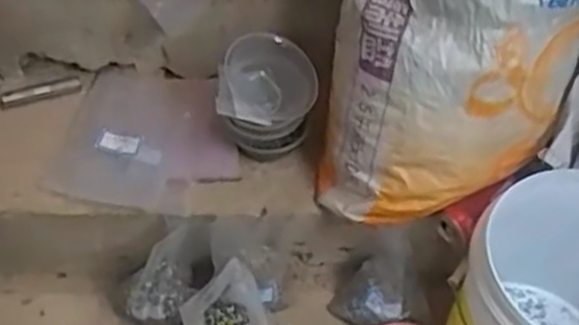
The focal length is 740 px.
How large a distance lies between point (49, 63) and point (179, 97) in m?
0.210

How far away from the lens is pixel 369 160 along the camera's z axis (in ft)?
3.157

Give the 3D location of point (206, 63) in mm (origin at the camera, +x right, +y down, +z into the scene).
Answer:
(-130, -154, 1158)

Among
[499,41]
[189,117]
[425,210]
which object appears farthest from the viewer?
[189,117]

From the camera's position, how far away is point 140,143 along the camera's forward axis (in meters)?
1.070

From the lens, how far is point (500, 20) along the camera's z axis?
0.846m

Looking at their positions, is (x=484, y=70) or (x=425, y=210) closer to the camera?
(x=484, y=70)

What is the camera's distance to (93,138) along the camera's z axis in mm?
1048

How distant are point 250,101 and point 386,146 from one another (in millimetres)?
216

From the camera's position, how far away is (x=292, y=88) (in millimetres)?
1023

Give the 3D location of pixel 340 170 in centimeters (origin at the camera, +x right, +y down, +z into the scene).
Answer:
(6.7, 1.2, 100.9)

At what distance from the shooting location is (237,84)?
3.348 ft

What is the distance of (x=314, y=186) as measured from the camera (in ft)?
3.493

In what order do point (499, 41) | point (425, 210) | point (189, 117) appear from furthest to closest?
point (189, 117) → point (425, 210) → point (499, 41)

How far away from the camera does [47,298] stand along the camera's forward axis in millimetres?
1073

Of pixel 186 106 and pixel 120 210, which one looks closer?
pixel 120 210

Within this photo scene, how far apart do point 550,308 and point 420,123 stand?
410 mm

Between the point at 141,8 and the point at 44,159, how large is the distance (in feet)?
0.837

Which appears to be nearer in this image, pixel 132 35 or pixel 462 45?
pixel 462 45

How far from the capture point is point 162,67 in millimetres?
1164

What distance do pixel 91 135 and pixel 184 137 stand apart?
134 mm

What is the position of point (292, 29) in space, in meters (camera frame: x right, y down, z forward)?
(0.004, -0.195, 1.100)

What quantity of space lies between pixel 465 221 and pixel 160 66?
20.33 inches
